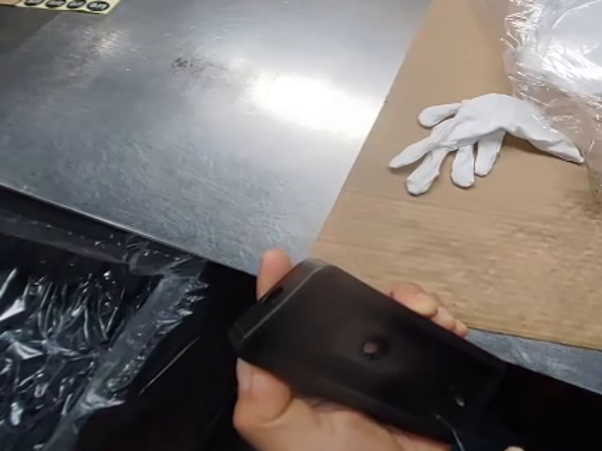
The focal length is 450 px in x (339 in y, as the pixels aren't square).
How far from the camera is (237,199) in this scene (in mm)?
395

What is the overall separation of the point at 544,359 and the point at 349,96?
12.18 inches

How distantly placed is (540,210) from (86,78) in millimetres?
428

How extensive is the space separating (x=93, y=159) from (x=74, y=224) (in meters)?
0.078

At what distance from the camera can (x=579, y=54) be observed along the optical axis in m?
0.317

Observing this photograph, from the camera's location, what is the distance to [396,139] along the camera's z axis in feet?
1.199

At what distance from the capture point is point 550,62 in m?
0.328

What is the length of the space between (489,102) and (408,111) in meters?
0.074

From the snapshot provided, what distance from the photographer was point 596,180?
27.8cm

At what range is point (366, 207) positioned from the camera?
0.357 meters

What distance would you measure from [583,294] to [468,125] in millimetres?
186

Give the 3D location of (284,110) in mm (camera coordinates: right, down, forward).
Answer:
(-19, -129, 406)

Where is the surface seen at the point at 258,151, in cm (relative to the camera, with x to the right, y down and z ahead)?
(-3.6, -8.0, 40.0)

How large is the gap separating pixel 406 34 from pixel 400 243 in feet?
0.888

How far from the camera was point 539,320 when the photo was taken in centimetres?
29.8

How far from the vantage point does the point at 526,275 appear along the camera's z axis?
1.002 feet

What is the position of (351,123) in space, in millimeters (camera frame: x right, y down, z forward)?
(35, -111, 383)

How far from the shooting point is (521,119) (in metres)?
0.311
